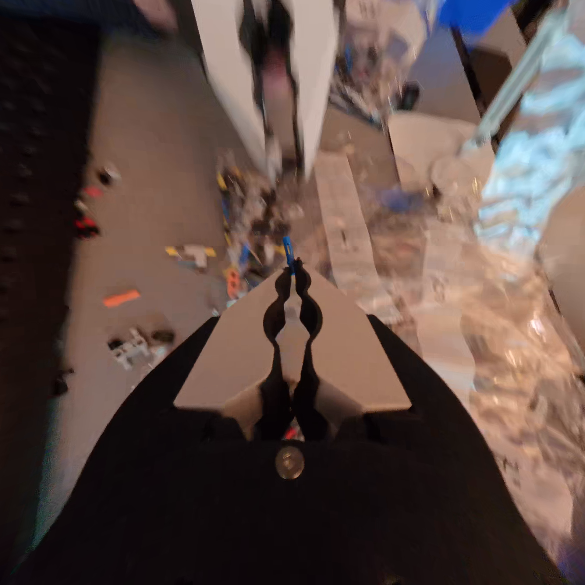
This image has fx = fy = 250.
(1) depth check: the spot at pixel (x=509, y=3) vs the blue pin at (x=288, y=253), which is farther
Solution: The spot at pixel (x=509, y=3)
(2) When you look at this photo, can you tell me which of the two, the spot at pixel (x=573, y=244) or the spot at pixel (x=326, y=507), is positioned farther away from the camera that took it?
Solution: The spot at pixel (x=573, y=244)
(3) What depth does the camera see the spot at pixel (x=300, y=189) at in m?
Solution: 0.27 m
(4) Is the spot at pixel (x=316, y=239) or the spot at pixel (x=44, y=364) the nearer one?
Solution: The spot at pixel (x=44, y=364)
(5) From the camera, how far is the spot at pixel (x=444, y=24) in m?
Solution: 0.42 m
